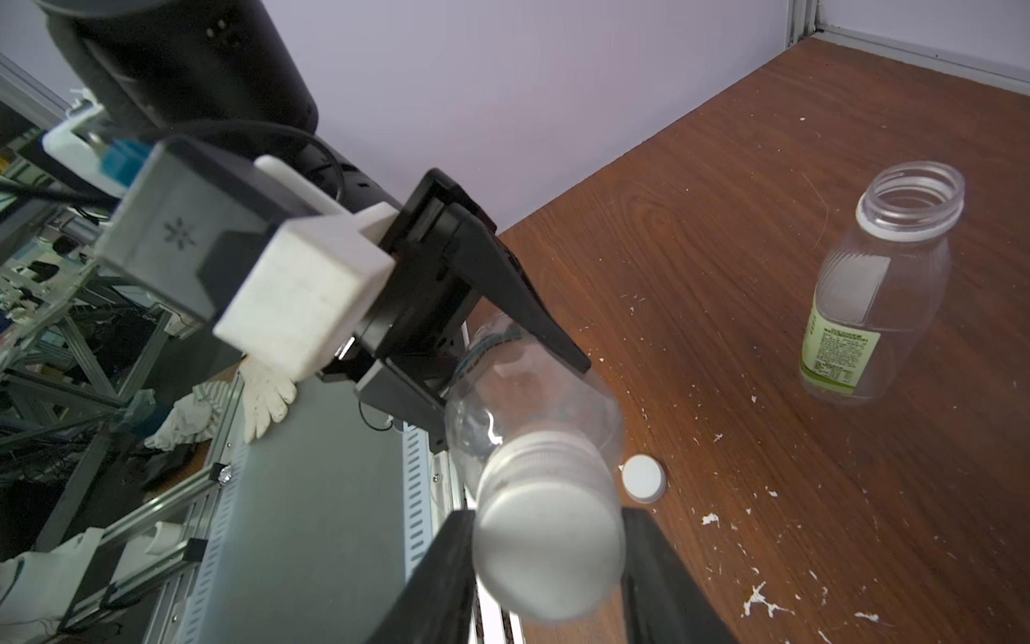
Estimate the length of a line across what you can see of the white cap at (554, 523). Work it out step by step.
Real size ≈ 3.5 cm
Endpoints: (476, 523), (622, 523)
Size in the image = 622 − 476 = 146 px
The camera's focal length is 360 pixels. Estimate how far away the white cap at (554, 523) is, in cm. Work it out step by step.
Depth = focal length × real size / size in the image = 360 × 3.5 / 146 = 8.6 cm
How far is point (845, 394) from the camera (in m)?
0.300
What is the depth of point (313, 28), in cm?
43.7
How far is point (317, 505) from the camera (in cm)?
51.1
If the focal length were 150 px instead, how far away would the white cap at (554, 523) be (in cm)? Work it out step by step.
Depth = focal length × real size / size in the image = 150 × 3.5 / 146 = 3.6 cm
